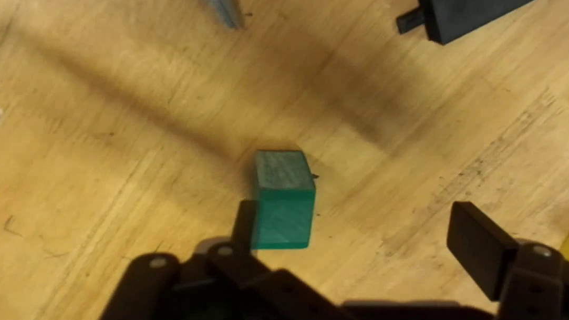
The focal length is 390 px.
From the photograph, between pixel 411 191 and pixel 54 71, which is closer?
pixel 54 71

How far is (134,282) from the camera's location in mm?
100

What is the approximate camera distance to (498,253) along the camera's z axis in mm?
128

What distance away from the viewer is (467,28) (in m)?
0.176

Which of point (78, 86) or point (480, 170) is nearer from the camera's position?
point (78, 86)

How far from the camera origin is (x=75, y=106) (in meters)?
0.181

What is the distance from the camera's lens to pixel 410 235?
24.9cm

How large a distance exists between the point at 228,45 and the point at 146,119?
54 millimetres

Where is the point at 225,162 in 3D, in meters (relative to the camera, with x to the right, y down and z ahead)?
(-0.032, 0.001, 0.206)

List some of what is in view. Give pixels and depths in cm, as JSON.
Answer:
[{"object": "teal block", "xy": [285, 215], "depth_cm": 17.6}, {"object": "table", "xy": [104, 227], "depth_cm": 21.4}]

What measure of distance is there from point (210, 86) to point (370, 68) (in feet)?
0.259

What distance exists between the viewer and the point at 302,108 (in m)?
0.197

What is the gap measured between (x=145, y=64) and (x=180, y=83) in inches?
0.69

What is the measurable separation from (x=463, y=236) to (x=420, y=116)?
0.254ft

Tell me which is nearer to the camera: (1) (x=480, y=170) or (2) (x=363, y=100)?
(2) (x=363, y=100)

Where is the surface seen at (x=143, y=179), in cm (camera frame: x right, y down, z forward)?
(-7.4, 1.0, 20.4)

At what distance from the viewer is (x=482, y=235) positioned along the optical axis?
0.453ft

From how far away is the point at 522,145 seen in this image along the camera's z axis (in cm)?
22.7
